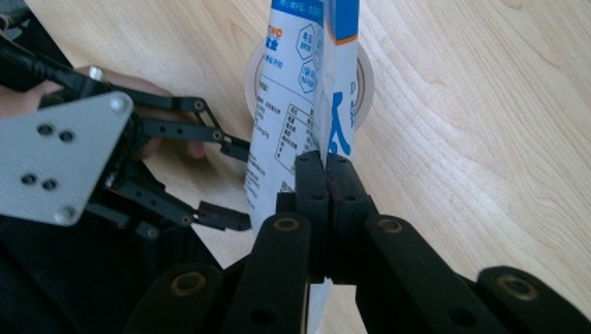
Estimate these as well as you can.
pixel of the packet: column 307, row 89
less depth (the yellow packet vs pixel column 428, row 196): not in the image
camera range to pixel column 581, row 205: 0.290 metres
